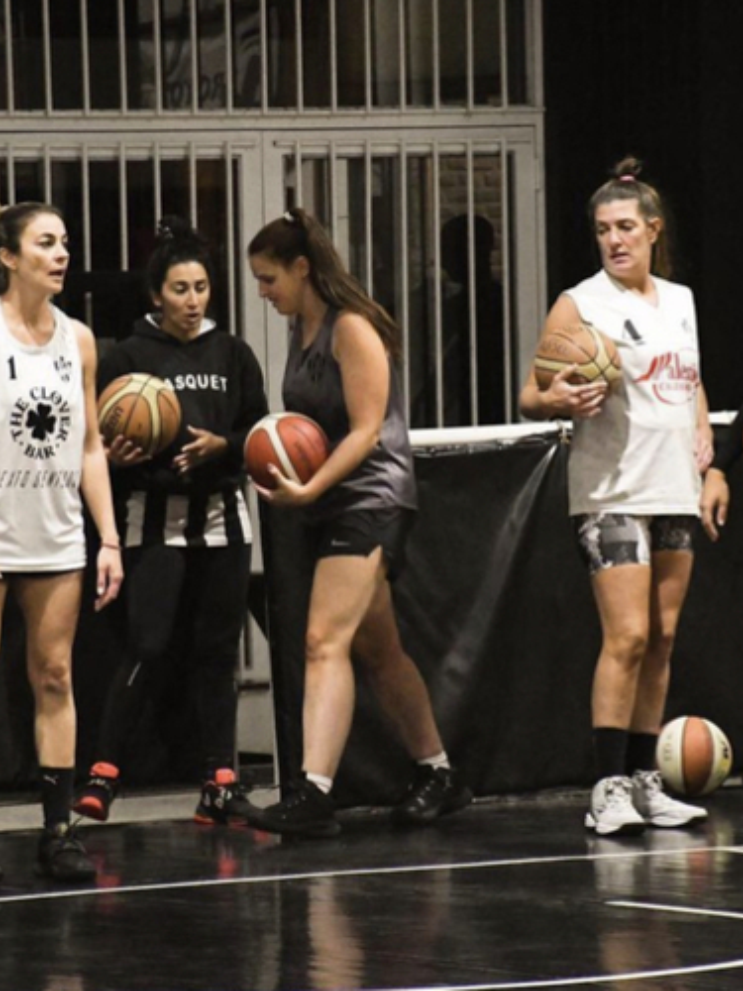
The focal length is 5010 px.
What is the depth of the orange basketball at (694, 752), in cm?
1772.3
